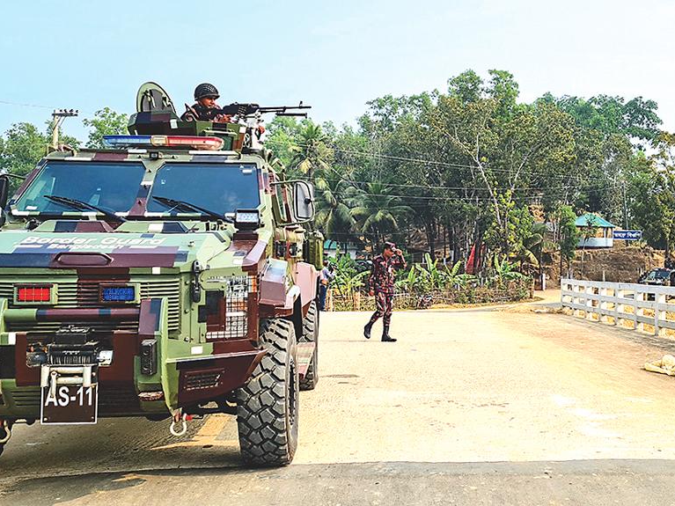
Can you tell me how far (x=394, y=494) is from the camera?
5129mm

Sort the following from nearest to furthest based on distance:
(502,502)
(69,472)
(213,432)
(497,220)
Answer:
(502,502) < (69,472) < (213,432) < (497,220)

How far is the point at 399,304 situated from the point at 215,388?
3138 cm

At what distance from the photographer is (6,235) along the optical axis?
5.78 m

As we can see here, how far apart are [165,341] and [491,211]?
4522 centimetres

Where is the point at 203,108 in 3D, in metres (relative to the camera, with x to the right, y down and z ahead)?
(-1.58, -1.70, 9.90)

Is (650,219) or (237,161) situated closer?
(237,161)

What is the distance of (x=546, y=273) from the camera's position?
54647 mm

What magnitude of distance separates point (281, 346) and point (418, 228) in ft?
184

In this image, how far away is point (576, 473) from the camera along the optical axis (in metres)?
5.51

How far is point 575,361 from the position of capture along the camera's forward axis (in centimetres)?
1227

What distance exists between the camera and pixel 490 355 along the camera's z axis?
12.6 m

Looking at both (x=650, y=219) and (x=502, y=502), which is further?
(x=650, y=219)

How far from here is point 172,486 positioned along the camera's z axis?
216 inches

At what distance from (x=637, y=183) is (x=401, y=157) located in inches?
591

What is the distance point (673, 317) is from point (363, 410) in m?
12.7

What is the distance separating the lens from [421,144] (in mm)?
52165

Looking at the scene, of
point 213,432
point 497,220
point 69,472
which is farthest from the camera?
point 497,220

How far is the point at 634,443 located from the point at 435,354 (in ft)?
21.0

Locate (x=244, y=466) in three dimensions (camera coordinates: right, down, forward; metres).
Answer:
(-0.66, 1.52, 5.95)

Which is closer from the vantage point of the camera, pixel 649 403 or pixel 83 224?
pixel 83 224

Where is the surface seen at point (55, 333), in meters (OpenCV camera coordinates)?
(-1.73, 0.49, 5.13)

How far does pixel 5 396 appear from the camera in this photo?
5.15m
